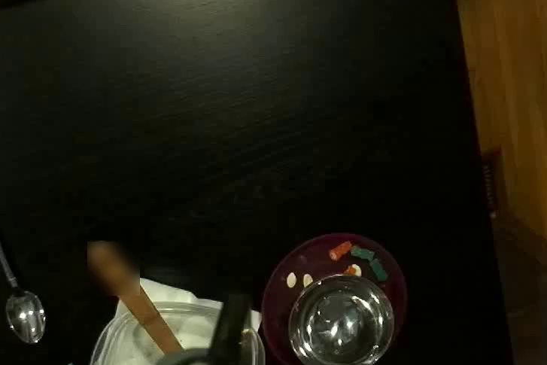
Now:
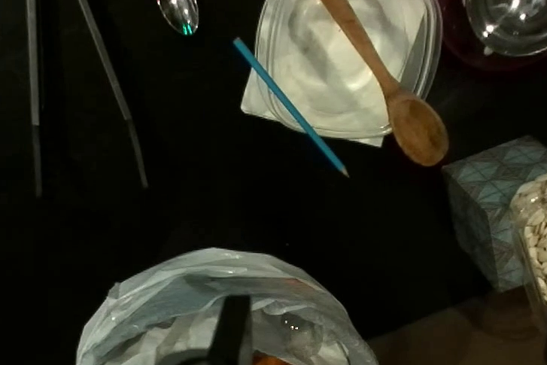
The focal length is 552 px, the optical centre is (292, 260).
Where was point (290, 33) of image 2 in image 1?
[134, 340]
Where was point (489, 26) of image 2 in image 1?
[308, 346]
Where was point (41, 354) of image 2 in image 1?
out of view
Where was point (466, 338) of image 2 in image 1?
out of view
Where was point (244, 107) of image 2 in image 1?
out of view
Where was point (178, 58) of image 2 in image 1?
[19, 361]
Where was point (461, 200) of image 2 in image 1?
out of view
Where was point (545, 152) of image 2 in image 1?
out of view
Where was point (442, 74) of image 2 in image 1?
out of view
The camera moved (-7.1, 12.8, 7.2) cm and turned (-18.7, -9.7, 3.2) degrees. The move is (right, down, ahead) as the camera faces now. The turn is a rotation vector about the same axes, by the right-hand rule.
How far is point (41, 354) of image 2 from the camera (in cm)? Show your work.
In image 1: out of view, so can't triangulate
Depth ≈ 74.1 cm
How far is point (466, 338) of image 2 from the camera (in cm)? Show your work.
In image 1: out of view, so can't triangulate
Depth ≈ 77.5 cm
